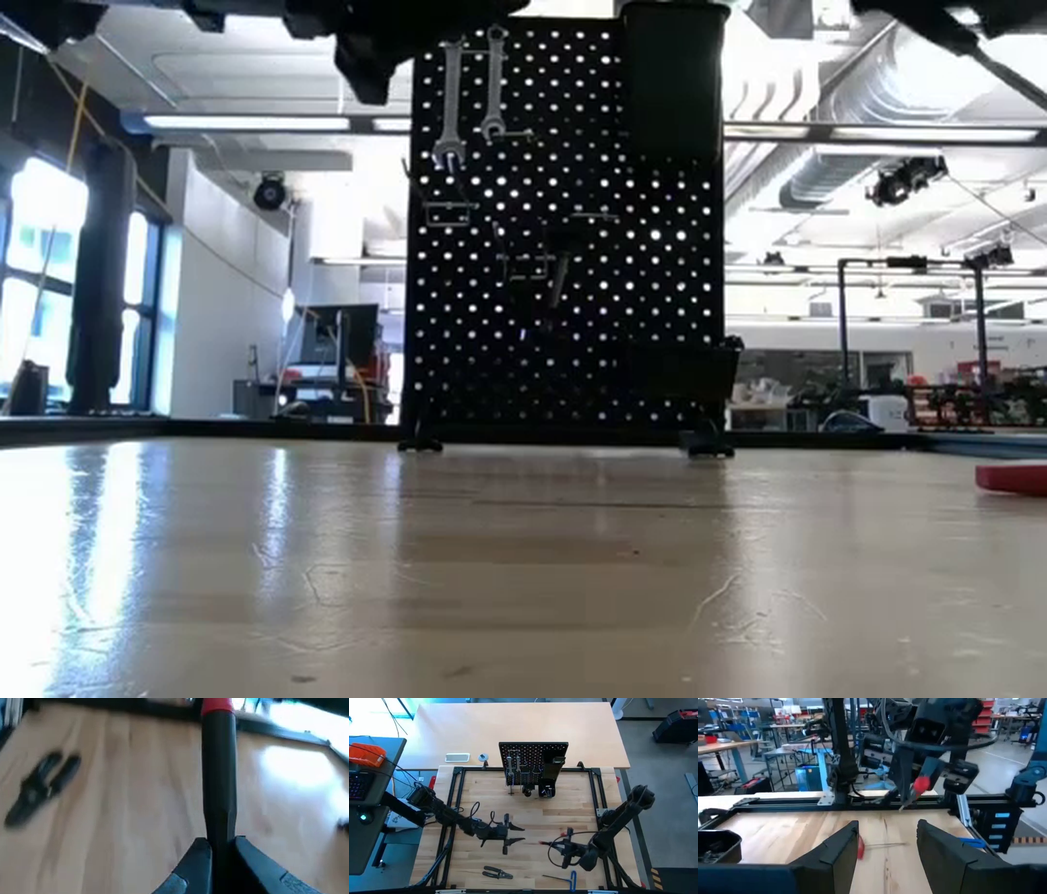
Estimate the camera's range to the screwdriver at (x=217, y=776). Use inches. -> about 3.9 inches
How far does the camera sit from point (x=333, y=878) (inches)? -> about 14.2 inches
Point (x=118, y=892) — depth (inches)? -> about 11.3 inches
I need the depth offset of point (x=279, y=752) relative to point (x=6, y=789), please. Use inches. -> about 10.8 inches
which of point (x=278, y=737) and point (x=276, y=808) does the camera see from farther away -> point (x=278, y=737)
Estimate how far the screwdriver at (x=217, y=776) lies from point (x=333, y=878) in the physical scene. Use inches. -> about 14.0 inches
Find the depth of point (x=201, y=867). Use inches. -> about 3.0 inches
